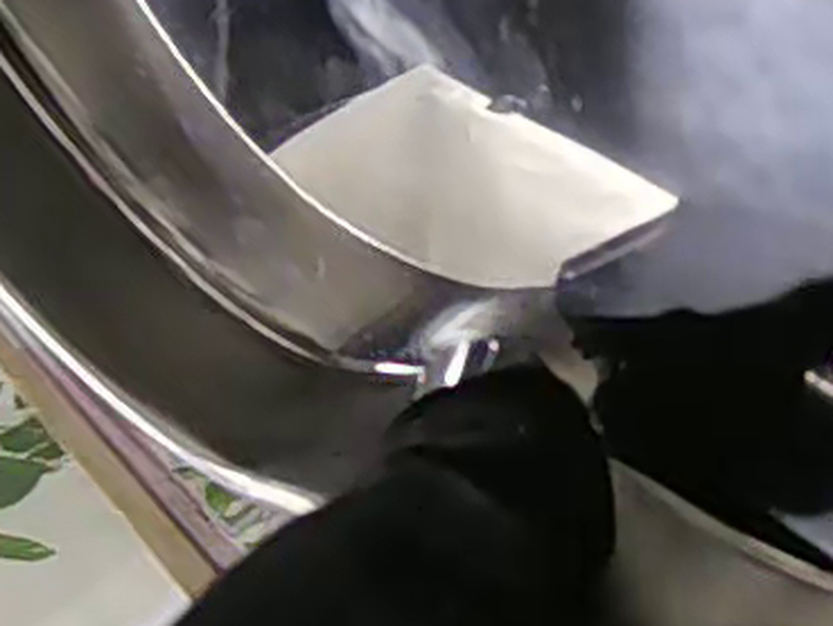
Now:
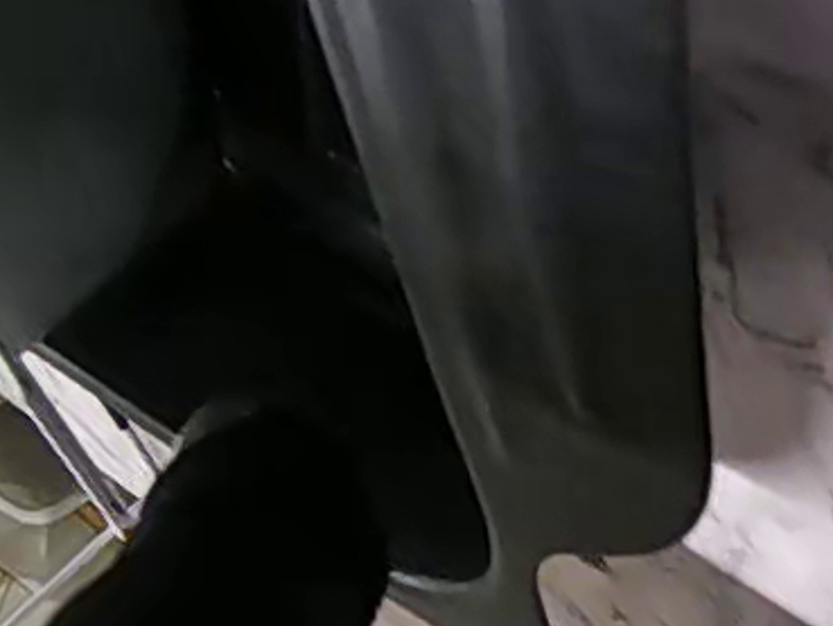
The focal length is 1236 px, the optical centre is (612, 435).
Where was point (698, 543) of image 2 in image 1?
out of view
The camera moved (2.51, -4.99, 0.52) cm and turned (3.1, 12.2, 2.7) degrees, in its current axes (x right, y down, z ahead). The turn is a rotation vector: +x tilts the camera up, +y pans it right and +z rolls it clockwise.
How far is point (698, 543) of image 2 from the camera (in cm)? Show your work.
In image 1: out of view, so can't triangulate
Depth ~ 27.0 cm
